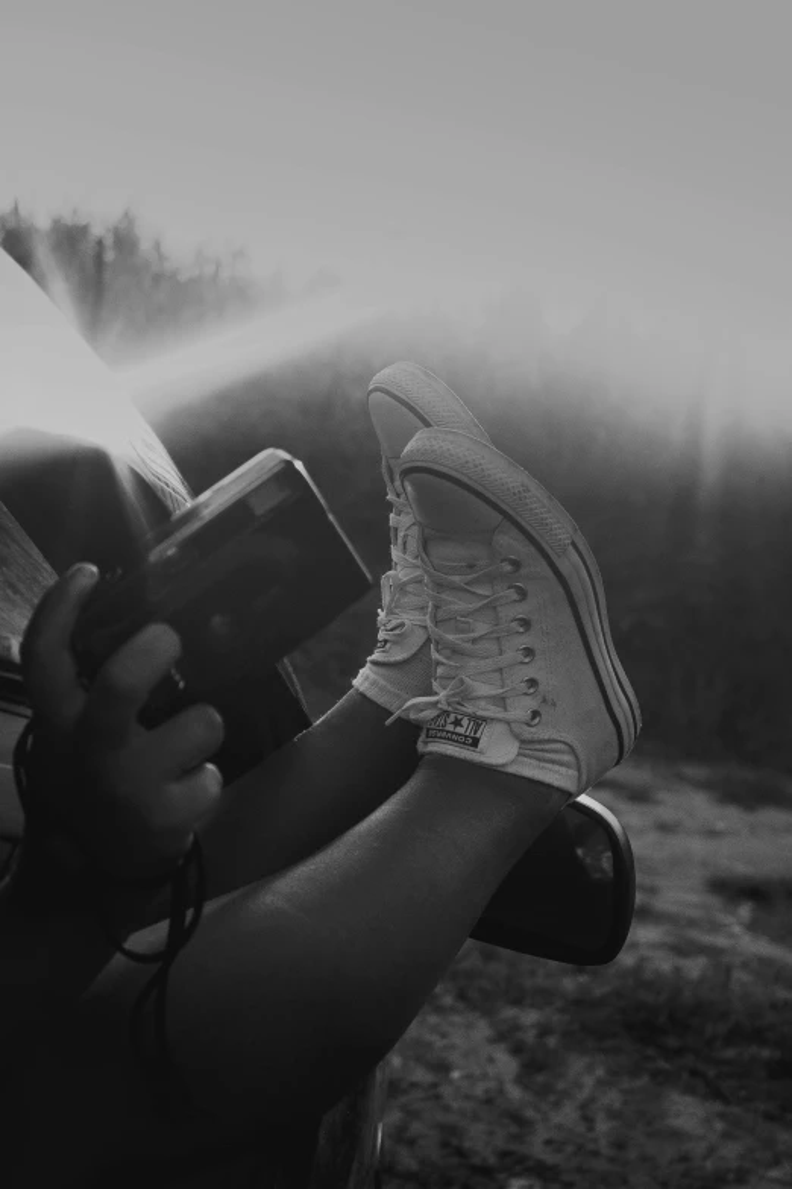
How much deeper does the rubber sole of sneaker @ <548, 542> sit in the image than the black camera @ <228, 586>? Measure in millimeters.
234
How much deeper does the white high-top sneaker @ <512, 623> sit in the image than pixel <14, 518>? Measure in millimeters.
138
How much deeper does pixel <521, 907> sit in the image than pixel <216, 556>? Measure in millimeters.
224
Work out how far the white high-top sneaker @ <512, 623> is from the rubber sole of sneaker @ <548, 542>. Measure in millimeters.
50
